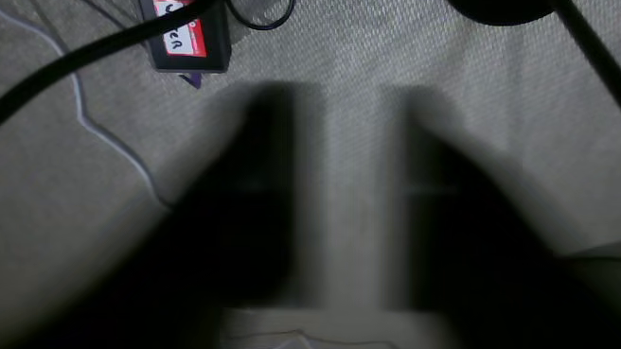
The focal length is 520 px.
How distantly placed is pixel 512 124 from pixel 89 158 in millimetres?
672

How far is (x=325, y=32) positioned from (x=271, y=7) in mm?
80

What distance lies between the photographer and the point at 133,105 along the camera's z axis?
2.596ft

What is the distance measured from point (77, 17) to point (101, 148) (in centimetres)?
21.3

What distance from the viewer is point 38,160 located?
83.4 centimetres

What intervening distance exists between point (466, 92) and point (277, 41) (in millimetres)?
294

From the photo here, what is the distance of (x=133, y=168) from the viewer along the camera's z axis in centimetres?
85.0

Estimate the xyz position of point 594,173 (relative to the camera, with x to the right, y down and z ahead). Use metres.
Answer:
(0.505, -0.002, 0.892)

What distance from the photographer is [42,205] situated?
0.898 m

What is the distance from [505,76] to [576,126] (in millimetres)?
170

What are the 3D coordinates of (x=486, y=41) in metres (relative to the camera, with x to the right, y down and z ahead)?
(0.251, -0.190, 0.720)

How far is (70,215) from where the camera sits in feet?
3.005

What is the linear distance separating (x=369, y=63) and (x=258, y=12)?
17.2cm

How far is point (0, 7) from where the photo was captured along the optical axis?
677 millimetres

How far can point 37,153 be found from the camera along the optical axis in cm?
82.6

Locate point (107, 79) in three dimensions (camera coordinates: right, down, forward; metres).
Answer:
(-0.289, -0.136, 0.760)

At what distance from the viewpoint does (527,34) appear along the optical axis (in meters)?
0.711

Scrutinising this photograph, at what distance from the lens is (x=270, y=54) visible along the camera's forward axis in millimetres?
738
